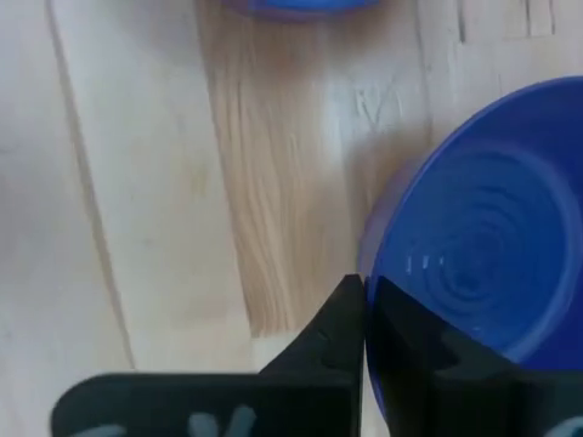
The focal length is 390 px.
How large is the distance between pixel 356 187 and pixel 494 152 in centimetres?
4.8

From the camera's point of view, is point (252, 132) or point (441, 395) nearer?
point (441, 395)

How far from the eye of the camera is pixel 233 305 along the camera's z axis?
0.148 m

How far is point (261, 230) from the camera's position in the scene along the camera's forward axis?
5.69 inches

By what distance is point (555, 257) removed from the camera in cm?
13.5

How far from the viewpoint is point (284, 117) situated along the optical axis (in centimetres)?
14.0

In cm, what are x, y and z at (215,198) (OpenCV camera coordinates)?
(-2.6, -0.7, 14.2)

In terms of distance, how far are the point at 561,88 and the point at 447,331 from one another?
83mm

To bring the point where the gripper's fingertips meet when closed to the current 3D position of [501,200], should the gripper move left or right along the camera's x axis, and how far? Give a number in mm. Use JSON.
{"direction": "right", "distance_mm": 52}

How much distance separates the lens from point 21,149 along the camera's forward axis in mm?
138

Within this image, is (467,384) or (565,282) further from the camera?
(565,282)

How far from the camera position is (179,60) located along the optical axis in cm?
13.6

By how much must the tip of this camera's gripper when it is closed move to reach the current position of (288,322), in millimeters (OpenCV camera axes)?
(-21, 20, 42)

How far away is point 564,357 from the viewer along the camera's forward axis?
5.19 inches

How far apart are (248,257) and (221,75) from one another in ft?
0.210

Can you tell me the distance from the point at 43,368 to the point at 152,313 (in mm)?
43

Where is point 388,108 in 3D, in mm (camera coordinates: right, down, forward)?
(35, -40, 141)

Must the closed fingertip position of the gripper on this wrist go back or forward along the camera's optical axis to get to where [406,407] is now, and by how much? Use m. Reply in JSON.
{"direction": "back", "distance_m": 0.039}

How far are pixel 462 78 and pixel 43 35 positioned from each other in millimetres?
143

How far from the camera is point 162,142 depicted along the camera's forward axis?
13.9 centimetres

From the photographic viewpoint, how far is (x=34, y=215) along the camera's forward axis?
14.1 cm

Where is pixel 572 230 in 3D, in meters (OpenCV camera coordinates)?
(0.101, 0.004, 0.132)

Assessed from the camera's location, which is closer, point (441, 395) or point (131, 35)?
point (441, 395)

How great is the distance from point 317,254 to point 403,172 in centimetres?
4.4

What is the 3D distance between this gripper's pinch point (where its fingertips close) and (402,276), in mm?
29
